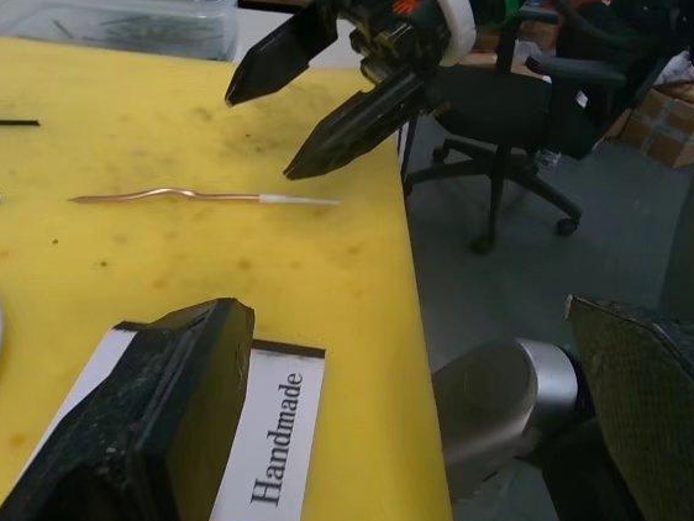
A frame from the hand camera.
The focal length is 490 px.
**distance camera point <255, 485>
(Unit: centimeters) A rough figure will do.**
Roughly 15 centimeters from the viewpoint.

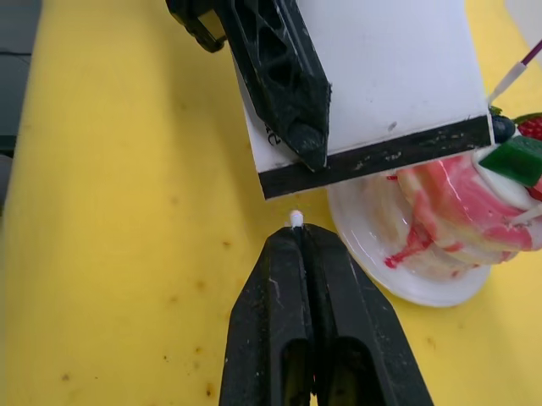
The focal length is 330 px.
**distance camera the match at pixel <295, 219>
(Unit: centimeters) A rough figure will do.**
Roughly 11 centimeters from the viewpoint.

